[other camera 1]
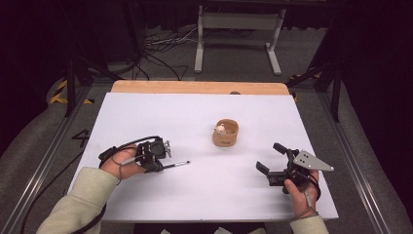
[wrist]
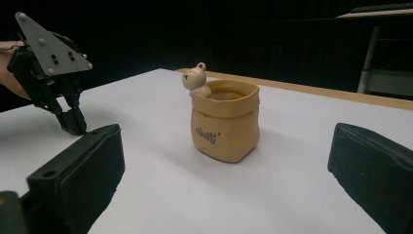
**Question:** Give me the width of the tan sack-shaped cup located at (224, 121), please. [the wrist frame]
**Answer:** 7.7 cm

